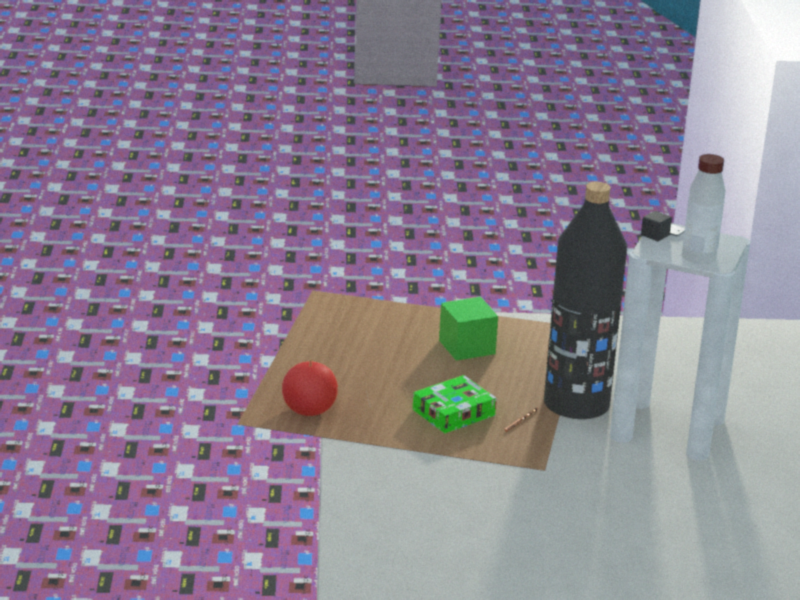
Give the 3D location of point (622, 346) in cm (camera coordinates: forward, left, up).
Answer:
(229.7, -27.6, -5.8)

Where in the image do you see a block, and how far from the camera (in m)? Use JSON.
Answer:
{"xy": [468, 328], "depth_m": 2.504}

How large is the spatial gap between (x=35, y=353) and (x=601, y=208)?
230.0 cm

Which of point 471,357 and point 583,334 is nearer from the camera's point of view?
point 583,334

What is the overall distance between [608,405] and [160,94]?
357.6cm

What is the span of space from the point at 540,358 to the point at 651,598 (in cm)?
54.1

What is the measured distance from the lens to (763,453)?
2.35m

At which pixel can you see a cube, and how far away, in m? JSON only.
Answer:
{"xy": [656, 226], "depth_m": 2.269}

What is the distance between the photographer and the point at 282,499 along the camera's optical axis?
12.493ft

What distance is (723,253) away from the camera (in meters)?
2.26

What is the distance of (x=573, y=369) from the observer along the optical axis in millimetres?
2366

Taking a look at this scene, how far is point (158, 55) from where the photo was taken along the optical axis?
19.871ft

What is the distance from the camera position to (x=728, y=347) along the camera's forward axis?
2347mm

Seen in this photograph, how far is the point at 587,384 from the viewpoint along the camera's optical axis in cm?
237.4

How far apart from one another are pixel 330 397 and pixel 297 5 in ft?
14.34

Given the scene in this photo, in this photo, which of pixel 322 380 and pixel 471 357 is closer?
pixel 322 380

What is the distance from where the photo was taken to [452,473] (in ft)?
7.46

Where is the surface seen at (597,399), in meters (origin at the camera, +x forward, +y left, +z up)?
(2.391, -0.255, -0.129)

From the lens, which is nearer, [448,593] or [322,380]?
[448,593]
